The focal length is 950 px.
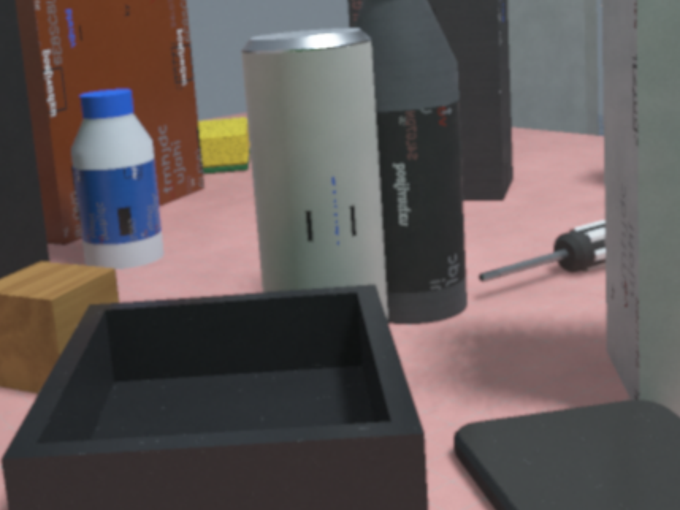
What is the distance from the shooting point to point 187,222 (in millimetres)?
645

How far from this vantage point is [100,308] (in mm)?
378

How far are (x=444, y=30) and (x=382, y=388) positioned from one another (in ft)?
1.255

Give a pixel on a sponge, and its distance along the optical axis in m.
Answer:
(224,144), 0.794 m

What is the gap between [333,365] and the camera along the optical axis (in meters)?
0.388

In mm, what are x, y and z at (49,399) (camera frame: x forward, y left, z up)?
(296, 91, -46)

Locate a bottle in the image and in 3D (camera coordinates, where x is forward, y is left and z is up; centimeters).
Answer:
[416,141], at (41.5, -3.3, 4.9)

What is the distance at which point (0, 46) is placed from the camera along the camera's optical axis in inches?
18.49

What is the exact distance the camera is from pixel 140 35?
0.657m

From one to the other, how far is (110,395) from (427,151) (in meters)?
0.168

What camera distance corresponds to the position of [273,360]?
386 mm

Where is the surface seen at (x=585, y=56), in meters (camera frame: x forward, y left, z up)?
(2.841, -0.713, 0.582)

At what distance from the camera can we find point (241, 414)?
13.87 inches

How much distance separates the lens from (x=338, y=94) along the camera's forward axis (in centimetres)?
37.0

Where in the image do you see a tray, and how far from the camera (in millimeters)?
(221, 474), 265 millimeters

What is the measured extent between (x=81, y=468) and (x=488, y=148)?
43.2 centimetres
